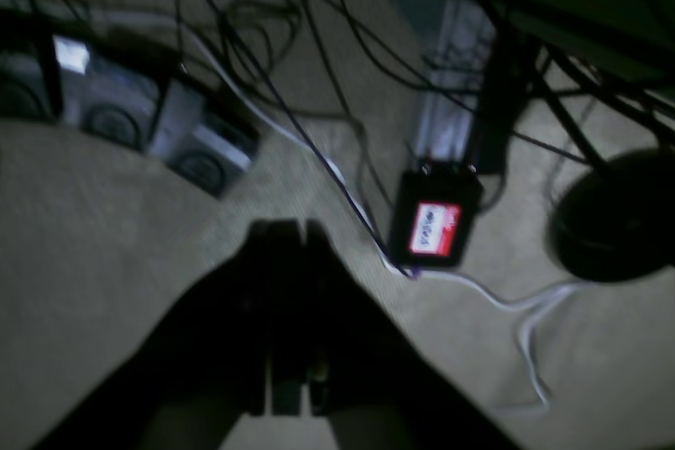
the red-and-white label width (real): 50 mm
